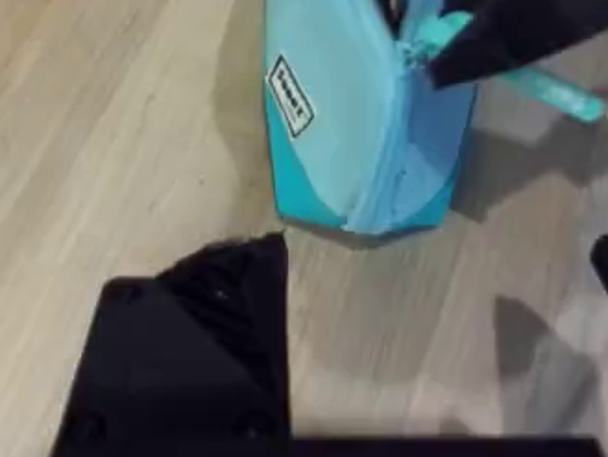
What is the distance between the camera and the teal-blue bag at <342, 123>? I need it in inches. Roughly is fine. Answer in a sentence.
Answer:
From where the picture was taken, the teal-blue bag at <342, 123> is about 10 in away.
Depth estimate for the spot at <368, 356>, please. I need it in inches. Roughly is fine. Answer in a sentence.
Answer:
The spot at <368, 356> appears at a camera distance of 11 in.
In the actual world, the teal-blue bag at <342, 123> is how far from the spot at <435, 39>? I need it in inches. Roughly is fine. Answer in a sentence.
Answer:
The real-world distance between the teal-blue bag at <342, 123> and the spot at <435, 39> is approximately 2 in.
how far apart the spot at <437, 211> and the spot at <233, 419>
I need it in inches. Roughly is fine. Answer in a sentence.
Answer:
Taking depth into account, the spot at <437, 211> and the spot at <233, 419> are 8 in apart.
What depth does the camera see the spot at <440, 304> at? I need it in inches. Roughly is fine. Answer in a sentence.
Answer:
The spot at <440, 304> is at a depth of 12 in.
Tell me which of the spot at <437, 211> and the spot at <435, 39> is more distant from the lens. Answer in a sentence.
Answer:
Between the spot at <437, 211> and the spot at <435, 39>, the greater distance from the camera belongs to the spot at <437, 211>.
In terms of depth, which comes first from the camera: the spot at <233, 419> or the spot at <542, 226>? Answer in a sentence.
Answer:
Checking the spot at <233, 419> against the spot at <542, 226>, the one with less depth is the spot at <233, 419>.
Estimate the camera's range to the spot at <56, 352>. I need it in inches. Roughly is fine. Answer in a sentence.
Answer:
The spot at <56, 352> is at a depth of 11 in.
